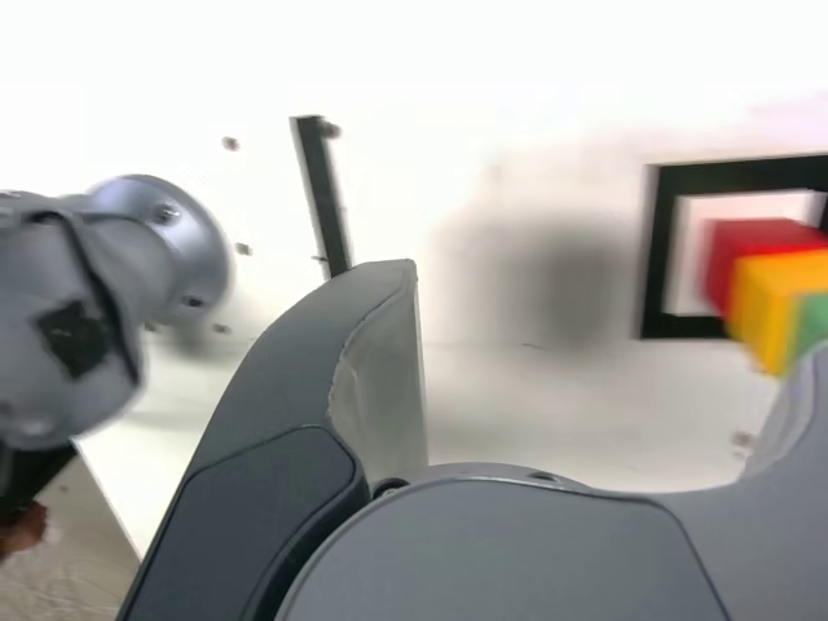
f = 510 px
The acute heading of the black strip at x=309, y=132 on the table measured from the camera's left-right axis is 83 deg.
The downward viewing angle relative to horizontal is 59 deg.
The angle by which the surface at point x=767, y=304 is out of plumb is 3 deg.
